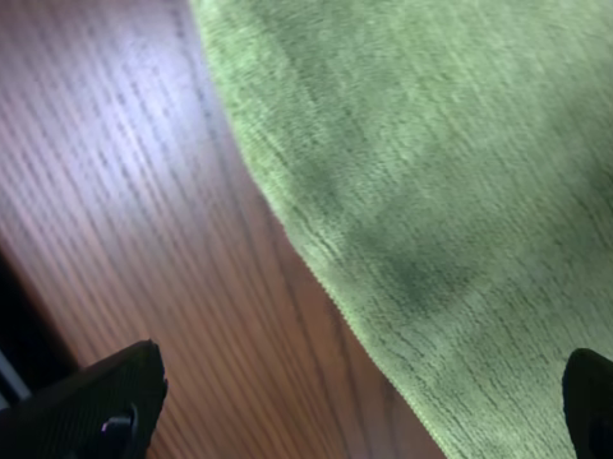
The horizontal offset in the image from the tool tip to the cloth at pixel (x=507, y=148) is 56 millimetres to the right.
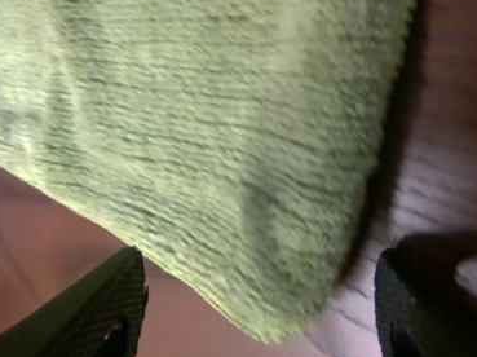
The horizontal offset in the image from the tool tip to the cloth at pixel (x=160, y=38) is 30 millimetres to the left.
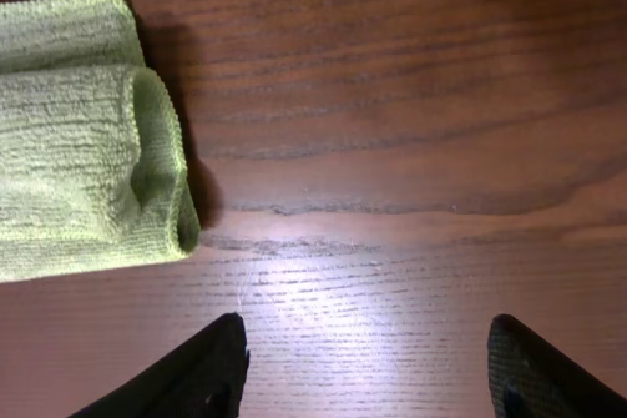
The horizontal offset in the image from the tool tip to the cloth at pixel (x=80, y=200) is 109 millimetres to the left.
